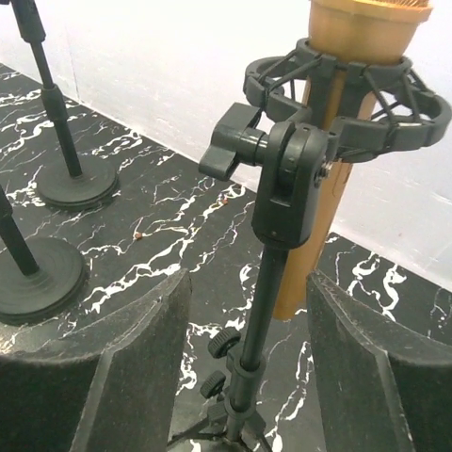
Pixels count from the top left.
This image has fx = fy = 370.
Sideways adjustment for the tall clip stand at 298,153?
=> 0.6 in to the right
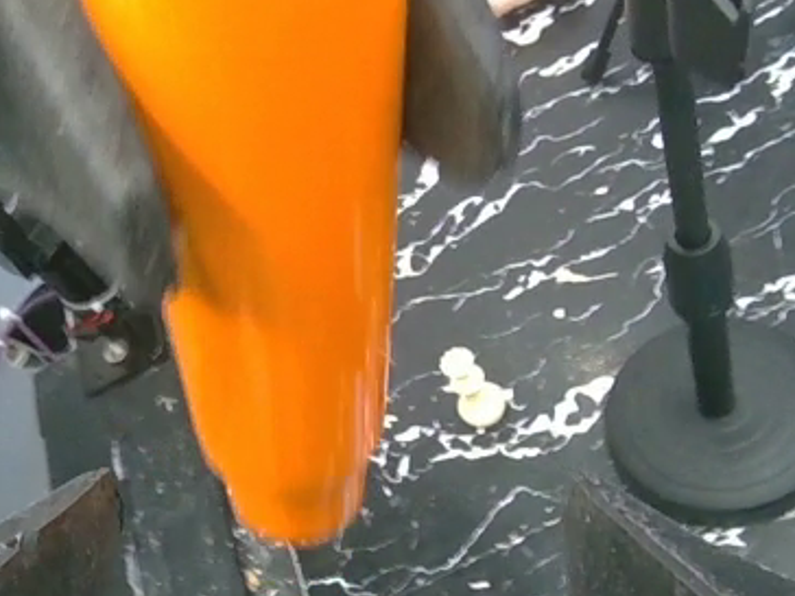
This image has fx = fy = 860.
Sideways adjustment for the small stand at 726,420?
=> 7.3 in to the right
